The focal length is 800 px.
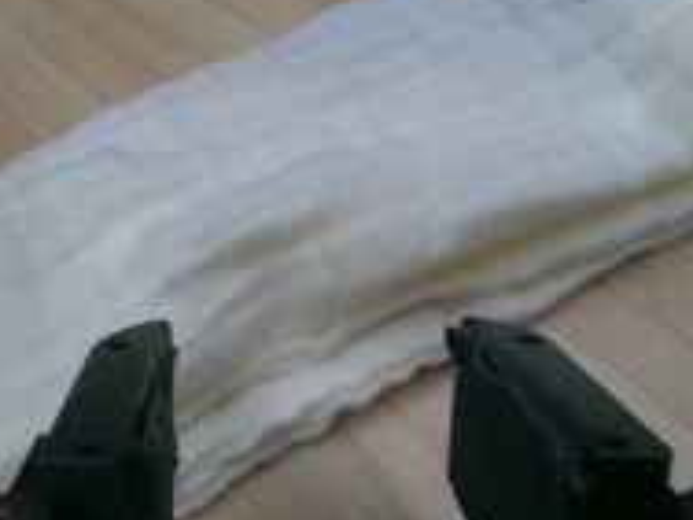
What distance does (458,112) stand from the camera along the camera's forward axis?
0.144 metres

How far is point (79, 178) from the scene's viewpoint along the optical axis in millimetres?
135

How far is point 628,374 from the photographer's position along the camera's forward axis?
0.446ft

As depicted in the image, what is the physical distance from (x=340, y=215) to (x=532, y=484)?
0.063 meters

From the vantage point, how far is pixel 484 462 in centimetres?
8.7

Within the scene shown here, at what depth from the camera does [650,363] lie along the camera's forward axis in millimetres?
137

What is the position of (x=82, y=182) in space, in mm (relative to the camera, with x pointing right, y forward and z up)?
(-45, 134, 13)

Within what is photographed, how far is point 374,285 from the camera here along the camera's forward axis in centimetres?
12.8

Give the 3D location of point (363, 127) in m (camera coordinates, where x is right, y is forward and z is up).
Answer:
(0.002, 0.142, 0.023)

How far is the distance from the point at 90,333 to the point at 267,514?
3.9cm

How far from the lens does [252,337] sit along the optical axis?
125 millimetres

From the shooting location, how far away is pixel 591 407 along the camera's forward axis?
0.076m

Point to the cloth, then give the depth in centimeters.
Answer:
(278, 274), 12.5 centimeters

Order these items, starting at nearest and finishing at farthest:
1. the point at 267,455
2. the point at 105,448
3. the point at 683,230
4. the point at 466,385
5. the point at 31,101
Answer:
the point at 105,448, the point at 466,385, the point at 267,455, the point at 683,230, the point at 31,101

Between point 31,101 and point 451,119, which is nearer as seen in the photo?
point 451,119

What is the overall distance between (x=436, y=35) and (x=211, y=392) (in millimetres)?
79

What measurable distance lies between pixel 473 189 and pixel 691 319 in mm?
44

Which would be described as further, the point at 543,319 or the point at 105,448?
the point at 543,319
